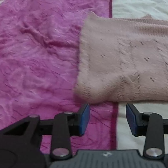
Work out how far the pink knitted sweater at column 148, row 66 is from the spot at pixel column 59, row 135.
(A) 68.1 inches (B) 8.4 inches (C) 33.8 inches (D) 16.8 inches

B

which one is more distant the crinkled striped bedspread at column 19, row 42 or the spot at pixel column 159, row 138
(A) the spot at pixel column 159, row 138 (B) the crinkled striped bedspread at column 19, row 42

B

Is it the pink knitted sweater at column 148, row 66 or the spot at pixel column 76, row 42 that's closer to the camera?
(A) the pink knitted sweater at column 148, row 66 (B) the spot at pixel column 76, row 42

A

Please estimate how far the crinkled striped bedspread at column 19, row 42 lies from the spot at pixel column 74, row 107.
(A) 33.6 inches (B) 8.4 inches (C) 67.0 inches (D) 16.8 inches

B

Which sits in front relative to the camera, the spot at pixel column 59, row 135 or the spot at pixel column 74, row 107?
(A) the spot at pixel column 59, row 135 (B) the spot at pixel column 74, row 107

A

Tell me the distance from the viewpoint to the spot at pixel column 105, row 61.
(A) 18.3 inches (B) 5.4 inches (C) 9.9 inches (D) 2.9 inches

C

The spot at pixel column 152, row 47 vs the spot at pixel column 108, row 146: is the first one farther from the camera?
(A) Yes (B) No

A

